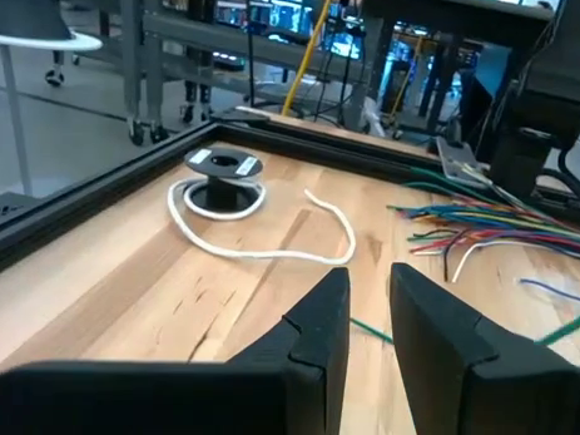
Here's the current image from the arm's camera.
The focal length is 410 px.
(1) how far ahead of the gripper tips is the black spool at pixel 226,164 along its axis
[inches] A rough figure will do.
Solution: 11 in
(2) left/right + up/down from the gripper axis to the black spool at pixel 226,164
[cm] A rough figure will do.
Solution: left by 11 cm, down by 3 cm
